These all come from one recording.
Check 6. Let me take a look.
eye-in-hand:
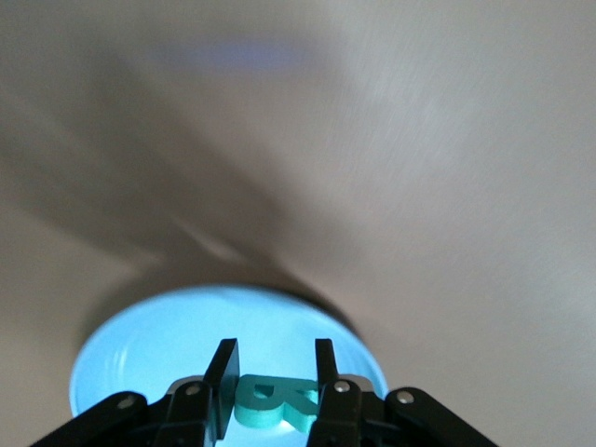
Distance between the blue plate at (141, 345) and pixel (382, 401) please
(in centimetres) I get 16.4 cm.
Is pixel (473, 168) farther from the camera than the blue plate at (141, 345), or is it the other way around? I'd go with the blue plate at (141, 345).
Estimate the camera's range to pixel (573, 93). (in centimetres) It's 17.1 cm away.
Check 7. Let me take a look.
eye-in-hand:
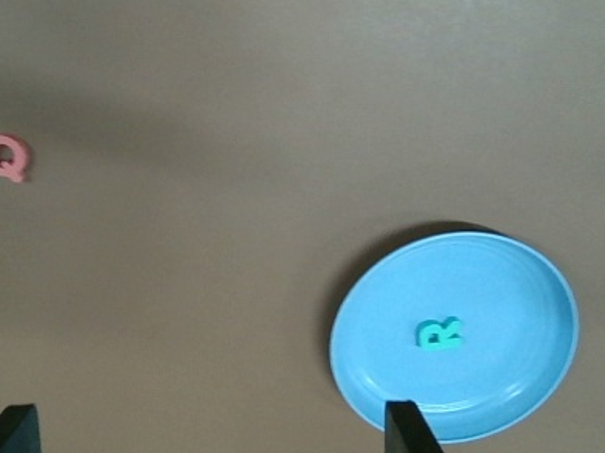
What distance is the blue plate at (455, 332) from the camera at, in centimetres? 51.3 cm.
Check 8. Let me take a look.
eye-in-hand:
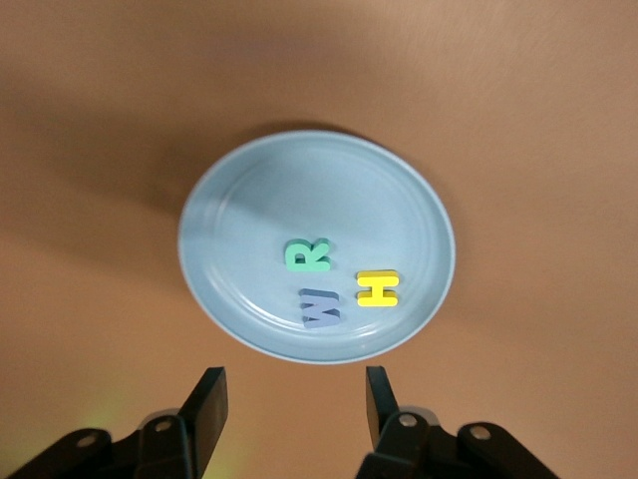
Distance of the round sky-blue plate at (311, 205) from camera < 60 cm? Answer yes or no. Yes.
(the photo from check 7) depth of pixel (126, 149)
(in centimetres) Depth: 43.7 cm.
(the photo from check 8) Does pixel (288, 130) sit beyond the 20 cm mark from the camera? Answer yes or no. Yes.
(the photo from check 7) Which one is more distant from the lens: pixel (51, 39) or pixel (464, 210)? That's pixel (464, 210).
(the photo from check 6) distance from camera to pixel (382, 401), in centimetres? About 11.4 cm.
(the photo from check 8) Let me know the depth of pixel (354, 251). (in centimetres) About 29.3 cm from the camera.
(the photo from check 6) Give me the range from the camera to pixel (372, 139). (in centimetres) Around 17.9 cm.
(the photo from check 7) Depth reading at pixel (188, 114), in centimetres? Somewhere near 43.1 cm.
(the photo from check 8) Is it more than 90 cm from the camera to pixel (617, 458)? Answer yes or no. No.
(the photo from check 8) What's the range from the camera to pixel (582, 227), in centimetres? It's roughly 27.4 cm from the lens.
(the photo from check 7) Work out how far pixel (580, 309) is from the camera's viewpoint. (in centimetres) The depth is 52.1 cm.
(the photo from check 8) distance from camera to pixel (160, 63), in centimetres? Close to 23.7 cm.
